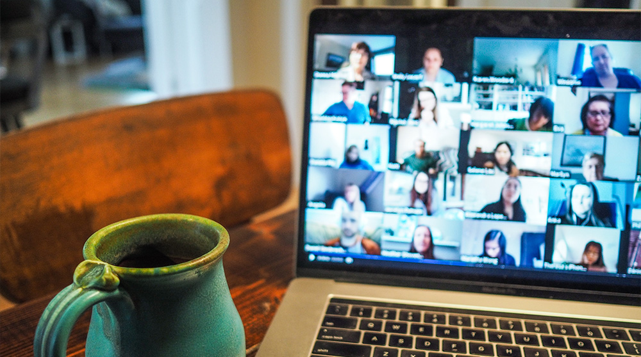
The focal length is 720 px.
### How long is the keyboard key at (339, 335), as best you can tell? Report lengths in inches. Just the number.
1.1

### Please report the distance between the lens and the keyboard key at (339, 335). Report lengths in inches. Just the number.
19.5

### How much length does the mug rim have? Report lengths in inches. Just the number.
3.3

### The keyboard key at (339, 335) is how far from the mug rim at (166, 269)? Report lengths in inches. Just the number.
6.1

